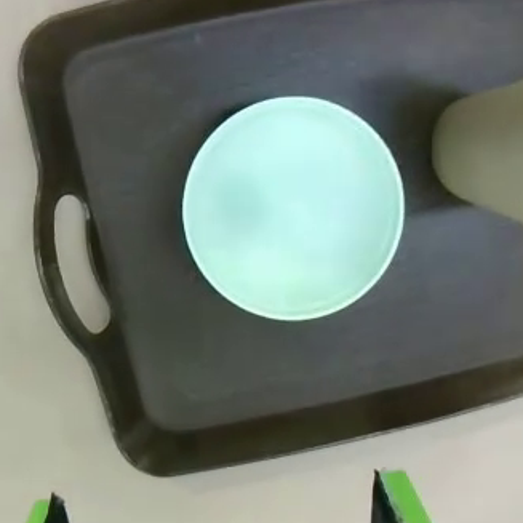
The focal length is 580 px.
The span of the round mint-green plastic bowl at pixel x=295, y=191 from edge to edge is 0.114 m.
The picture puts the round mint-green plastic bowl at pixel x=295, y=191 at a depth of 0.326 m.
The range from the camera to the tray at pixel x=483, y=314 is 0.355 m.
